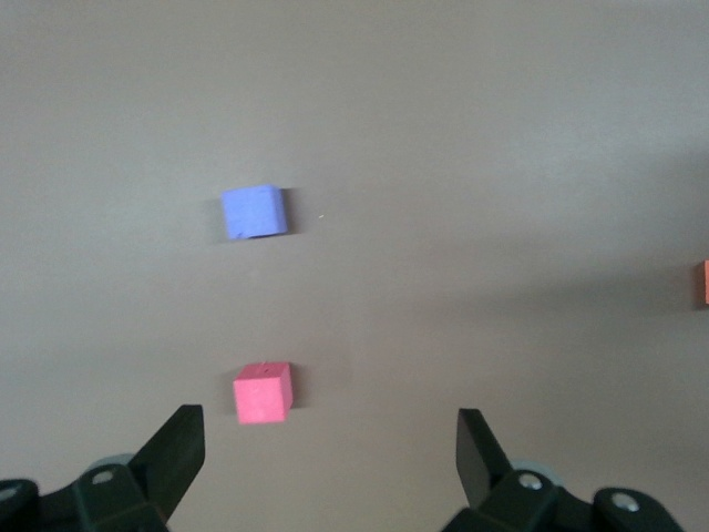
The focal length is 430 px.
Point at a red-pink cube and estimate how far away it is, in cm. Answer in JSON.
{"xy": [263, 392], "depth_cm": 54.6}
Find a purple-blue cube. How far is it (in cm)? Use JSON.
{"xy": [253, 212], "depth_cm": 52.0}
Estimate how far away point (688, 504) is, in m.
0.608
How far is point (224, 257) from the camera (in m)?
0.584
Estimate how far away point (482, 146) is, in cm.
55.9
